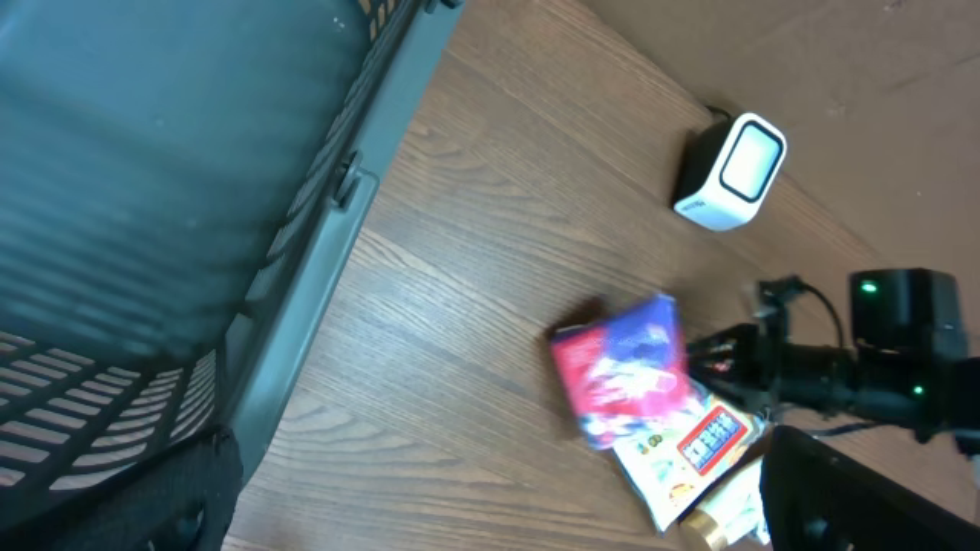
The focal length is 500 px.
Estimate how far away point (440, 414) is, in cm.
48.6
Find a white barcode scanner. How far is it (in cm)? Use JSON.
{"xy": [737, 153], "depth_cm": 57.5}
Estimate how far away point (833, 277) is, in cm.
76.1
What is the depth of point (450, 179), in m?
0.51
